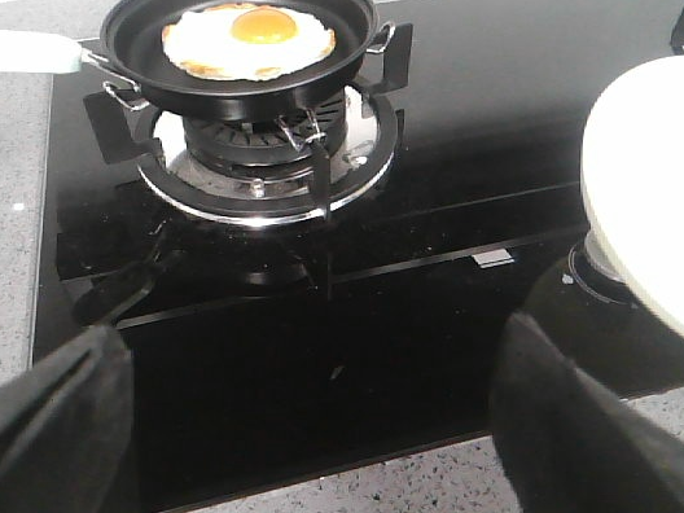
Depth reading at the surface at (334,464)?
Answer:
roughly 28.3 cm
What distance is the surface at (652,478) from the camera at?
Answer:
roughly 7.2 cm
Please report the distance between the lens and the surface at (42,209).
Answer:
roughly 39.1 cm
